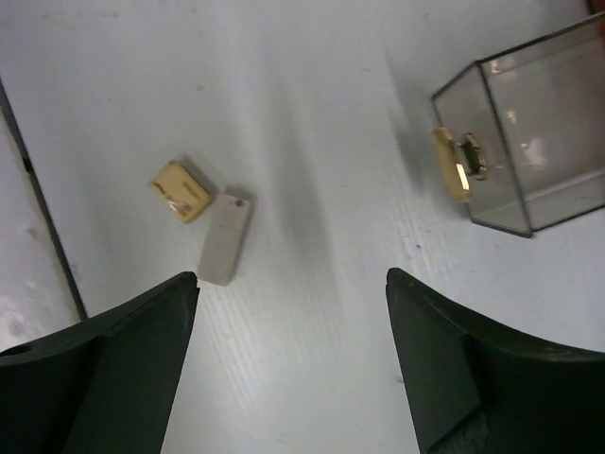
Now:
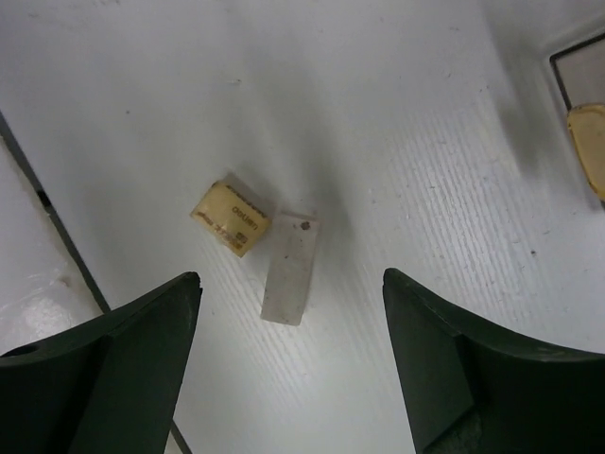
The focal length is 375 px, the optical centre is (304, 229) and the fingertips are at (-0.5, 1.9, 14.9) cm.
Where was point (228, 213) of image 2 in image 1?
[179, 186]
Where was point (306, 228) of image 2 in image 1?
[240, 205]
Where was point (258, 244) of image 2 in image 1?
[200, 214]
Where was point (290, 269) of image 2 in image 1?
[224, 237]
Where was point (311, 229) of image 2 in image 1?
[244, 206]
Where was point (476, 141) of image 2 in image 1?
[378, 154]
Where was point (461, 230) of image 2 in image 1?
[363, 222]
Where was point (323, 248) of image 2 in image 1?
[252, 223]
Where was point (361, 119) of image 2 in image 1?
[293, 128]
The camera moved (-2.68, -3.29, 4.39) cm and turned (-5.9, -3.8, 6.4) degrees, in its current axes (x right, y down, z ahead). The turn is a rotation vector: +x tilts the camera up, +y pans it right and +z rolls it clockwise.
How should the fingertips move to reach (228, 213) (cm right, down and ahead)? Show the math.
Same point in image 1: (179, 186)
Lens distortion: small
With the camera's turn undone = (179, 186) rotated by (5.9, 3.8, -6.4) degrees = (198, 160)
Parallax in y = 160 - 213 = -53 px
Pixels from centre = 160 - 229 = -69 px
Depth = (focal length · move down - pixels from centre · move ahead) / parallax = (375 · (-3.29) - (-69) · 4.39) / (-53) = (-1233.75 - (-302.91)) / (-53) = -930.84 / (-53) = 17.6 cm
Right of the camera = (x - centre x) · depth / focal length = (228 - 304) · 17.6 / 375 = -3.6 cm
Down from the camera = (y - centre y) · depth / focal length = (213 - 229) · 17.6 / 375 = -0.8 cm
Offset = (right, down, depth) - fingertips = (-3.6, -0.8, 17.6) - (-0.5, 1.9, 14.9) = (-3.1, -2.7, 2.7) cm
Is that point where the fingertips would close? no
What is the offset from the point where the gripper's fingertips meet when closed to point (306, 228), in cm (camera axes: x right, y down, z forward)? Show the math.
Same point in image 1: (240, 205)
Lens distortion: small
With the camera's turn undone = (240, 205) rotated by (5.9, 3.8, -6.4) degrees = (260, 172)
Parallax in y = 172 - 228 = -56 px
Pixels from centre = 172 - 229 = -57 px
Depth = (focal length · move down - pixels from centre · move ahead) / parallax = (375 · (-3.29) - (-57) · 4.39) / (-56) = (-1233.75 - (-250.23)) / (-56) = -983.52 / (-56) = 17.6 cm
Right of the camera = (x - centre x) · depth / focal length = (306 - 304) · 17.6 / 375 = 0.1 cm
Down from the camera = (y - centre y) · depth / focal length = (228 - 229) · 17.6 / 375 = 0.0 cm
Offset = (right, down, depth) - fingertips = (0.1, 0.0, 17.6) - (-0.5, 1.9, 14.9) = (0.6, -1.9, 2.7) cm
Is that point where the fingertips would close? no
